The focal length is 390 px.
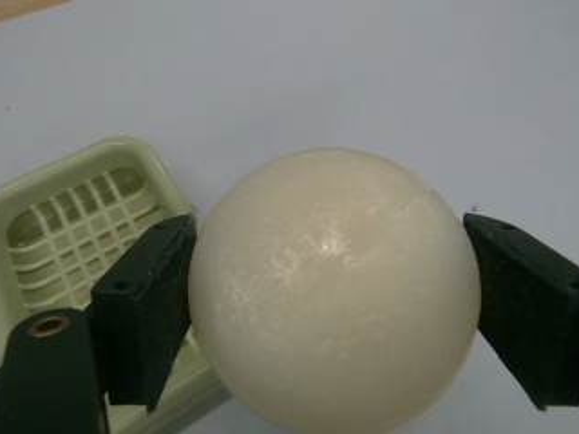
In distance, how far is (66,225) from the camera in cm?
17.8

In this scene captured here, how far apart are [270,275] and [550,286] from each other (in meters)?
0.051

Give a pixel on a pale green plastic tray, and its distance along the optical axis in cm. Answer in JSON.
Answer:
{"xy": [46, 235], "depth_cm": 17.5}

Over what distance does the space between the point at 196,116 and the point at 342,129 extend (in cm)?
8.7

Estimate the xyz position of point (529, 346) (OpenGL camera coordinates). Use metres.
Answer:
(0.046, -0.025, -0.076)

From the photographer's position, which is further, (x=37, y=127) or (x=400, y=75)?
(x=400, y=75)

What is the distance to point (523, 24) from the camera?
0.926 feet

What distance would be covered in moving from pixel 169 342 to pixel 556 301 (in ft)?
0.237

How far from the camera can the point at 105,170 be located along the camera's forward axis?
0.185 metres

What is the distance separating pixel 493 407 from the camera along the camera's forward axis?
15.7cm

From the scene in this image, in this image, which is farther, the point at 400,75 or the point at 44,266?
the point at 400,75

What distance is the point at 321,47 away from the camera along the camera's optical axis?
0.266m

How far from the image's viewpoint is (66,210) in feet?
0.592

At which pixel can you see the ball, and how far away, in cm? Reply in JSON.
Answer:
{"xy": [335, 288], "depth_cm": 7.4}

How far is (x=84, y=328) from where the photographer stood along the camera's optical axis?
2.50 inches

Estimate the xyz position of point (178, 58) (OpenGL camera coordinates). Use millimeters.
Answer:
(-74, 106, -259)

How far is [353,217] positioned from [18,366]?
6.1 centimetres

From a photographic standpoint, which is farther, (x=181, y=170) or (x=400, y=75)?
(x=400, y=75)

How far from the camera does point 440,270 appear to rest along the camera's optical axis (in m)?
0.078
